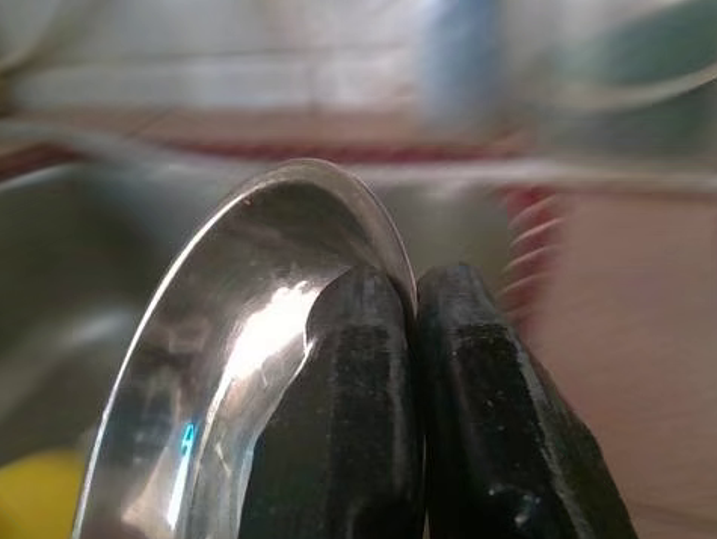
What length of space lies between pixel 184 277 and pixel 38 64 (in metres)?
0.413

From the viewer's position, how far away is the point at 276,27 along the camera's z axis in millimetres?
405

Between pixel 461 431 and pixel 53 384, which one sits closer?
pixel 461 431

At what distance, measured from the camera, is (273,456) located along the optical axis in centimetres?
6.3

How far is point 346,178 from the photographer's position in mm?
136

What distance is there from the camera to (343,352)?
0.072 m

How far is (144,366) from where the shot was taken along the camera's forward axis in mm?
194

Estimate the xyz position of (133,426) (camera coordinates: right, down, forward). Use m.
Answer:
(-0.071, 0.049, 0.192)

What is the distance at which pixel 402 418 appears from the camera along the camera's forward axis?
63mm

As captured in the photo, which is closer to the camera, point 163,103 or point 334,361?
point 334,361

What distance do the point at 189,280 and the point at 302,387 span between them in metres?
0.127

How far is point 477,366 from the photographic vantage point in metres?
0.069

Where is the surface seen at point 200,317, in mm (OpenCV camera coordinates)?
(-50, 15, 192)

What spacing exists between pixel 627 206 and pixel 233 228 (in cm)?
17.4

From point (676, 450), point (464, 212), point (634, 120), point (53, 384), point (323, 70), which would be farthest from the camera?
point (53, 384)

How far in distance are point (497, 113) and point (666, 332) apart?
0.532 feet

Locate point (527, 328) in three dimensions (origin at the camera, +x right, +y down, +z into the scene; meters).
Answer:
(0.057, 0.020, 0.207)

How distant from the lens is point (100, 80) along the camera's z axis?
487 millimetres

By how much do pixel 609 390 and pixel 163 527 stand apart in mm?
139

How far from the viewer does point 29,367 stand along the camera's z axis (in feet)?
1.497

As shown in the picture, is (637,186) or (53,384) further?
(53,384)

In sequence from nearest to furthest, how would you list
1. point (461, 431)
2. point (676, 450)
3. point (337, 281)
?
point (461, 431) → point (337, 281) → point (676, 450)

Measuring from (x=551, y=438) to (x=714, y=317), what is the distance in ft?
0.546
